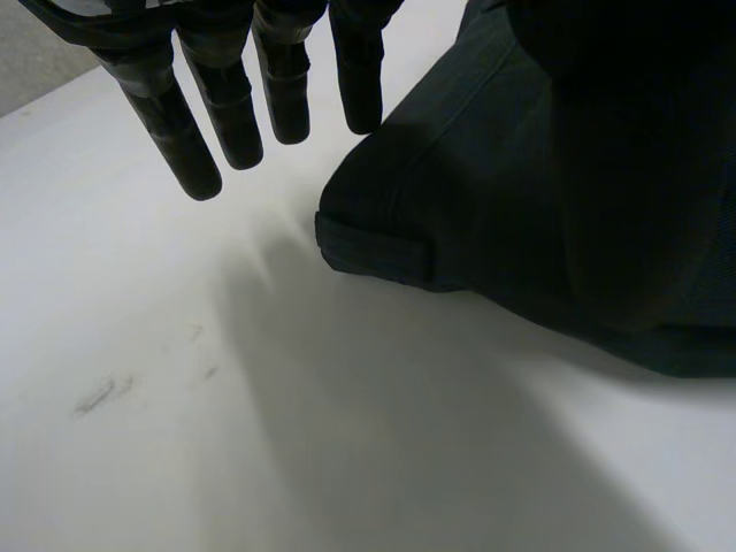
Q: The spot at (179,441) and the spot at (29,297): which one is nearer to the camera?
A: the spot at (179,441)
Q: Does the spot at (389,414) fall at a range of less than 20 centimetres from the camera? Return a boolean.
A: true
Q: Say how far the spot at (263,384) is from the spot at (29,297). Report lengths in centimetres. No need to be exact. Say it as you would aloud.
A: eighteen centimetres
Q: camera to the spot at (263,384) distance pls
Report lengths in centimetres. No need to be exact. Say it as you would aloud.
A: seventeen centimetres
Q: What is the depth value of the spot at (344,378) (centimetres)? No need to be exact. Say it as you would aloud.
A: sixteen centimetres
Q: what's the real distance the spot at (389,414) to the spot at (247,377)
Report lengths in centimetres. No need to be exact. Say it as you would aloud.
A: six centimetres
